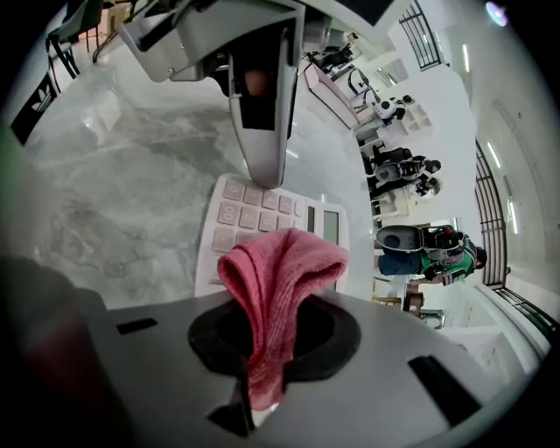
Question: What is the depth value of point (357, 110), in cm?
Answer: approximately 241.3 cm

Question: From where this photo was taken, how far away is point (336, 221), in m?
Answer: approximately 0.156 m

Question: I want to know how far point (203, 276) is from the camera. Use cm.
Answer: approximately 8.9 cm

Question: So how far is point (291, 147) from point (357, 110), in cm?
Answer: approximately 387.9 cm

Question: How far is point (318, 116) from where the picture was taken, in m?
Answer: approximately 0.264 m

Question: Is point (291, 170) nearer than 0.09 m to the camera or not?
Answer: no

